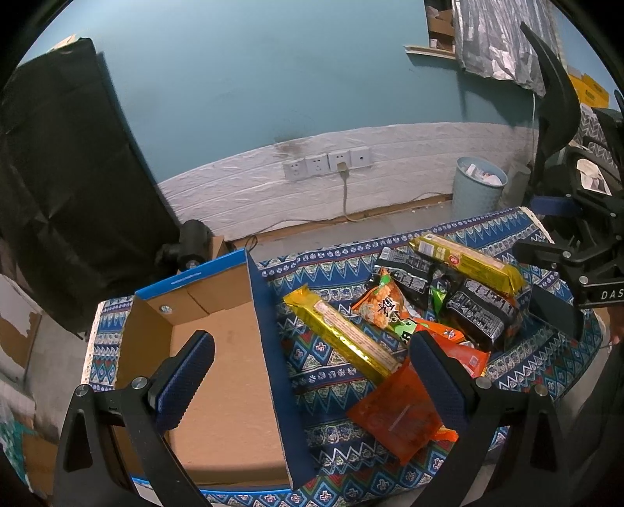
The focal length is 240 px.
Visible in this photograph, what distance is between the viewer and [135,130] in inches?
23.37

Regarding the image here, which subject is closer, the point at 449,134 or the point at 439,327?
the point at 439,327

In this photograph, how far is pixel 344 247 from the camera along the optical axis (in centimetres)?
42.8

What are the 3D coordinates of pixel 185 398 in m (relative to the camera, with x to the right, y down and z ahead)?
(-0.048, 0.052, 0.072)

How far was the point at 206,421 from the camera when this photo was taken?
27.0 centimetres

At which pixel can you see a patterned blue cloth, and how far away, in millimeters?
(323,374), 286 millimeters

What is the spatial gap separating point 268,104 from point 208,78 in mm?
226

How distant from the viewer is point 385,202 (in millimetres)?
1016

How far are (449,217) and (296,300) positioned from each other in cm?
95.8

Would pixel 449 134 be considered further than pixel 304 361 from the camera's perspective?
Yes

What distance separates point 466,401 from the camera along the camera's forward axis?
55mm

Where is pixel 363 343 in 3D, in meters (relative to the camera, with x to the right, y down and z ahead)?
(0.067, 0.102, 0.286)

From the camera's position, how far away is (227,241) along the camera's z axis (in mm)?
1048

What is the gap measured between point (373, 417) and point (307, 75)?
0.860 metres

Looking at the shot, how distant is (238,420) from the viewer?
0.885 ft

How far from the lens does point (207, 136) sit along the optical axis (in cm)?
69.4

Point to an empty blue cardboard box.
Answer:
[218, 351]

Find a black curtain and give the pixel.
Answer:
[66,187]

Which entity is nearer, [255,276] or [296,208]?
[255,276]

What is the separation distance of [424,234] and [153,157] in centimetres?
91.9
